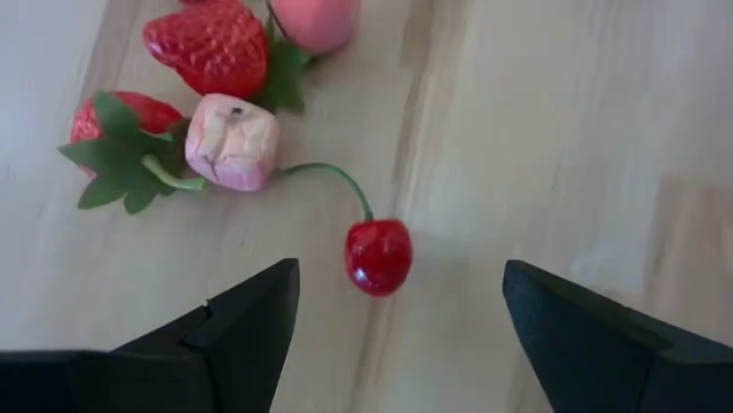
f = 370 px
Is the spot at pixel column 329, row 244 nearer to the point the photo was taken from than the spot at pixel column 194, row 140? no
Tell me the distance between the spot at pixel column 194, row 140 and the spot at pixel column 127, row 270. I'd say 56 mm.
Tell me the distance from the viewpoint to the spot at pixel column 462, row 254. About 138 mm from the camera.
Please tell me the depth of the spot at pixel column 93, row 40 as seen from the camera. Estimated at 133 mm.
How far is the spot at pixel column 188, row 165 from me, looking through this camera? 115 mm.
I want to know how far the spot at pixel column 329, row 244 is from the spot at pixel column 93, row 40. It comes to 113 mm.
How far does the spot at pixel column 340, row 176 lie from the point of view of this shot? It's 136 mm away.
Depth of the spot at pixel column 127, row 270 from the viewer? I'd say 128 mm.
